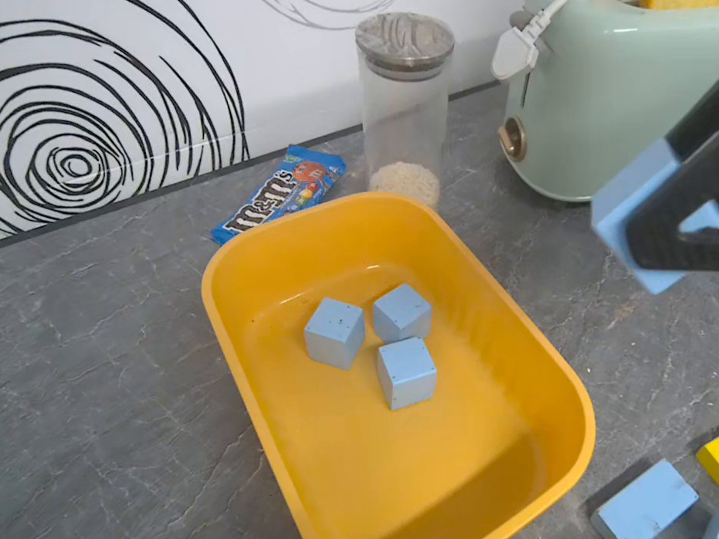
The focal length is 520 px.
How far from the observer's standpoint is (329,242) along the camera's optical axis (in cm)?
40.2

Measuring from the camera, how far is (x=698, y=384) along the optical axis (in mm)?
336

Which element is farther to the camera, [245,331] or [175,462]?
[245,331]

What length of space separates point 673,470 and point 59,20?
21.03 inches

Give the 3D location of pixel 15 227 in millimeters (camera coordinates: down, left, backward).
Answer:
(-32, 284, -516)

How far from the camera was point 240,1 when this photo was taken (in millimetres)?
501

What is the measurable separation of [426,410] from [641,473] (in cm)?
14.4

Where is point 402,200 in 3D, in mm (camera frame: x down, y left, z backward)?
(-47, -36, -388)

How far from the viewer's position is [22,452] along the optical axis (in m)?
0.35

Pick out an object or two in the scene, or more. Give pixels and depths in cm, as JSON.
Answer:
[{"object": "toaster", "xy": [608, 96], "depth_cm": 38.5}, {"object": "tray", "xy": [431, 489], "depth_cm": 30.5}, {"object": "blue building blocks", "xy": [406, 372], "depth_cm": 32.5}]

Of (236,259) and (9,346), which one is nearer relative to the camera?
(236,259)

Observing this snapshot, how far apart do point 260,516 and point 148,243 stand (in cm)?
24.6

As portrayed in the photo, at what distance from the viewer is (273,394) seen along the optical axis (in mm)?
356

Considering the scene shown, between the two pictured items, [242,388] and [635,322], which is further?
[635,322]

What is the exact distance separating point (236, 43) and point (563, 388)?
418mm

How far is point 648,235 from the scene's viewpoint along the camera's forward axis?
0.455 ft

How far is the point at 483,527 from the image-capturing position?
287mm

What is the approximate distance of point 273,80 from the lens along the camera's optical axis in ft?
1.82
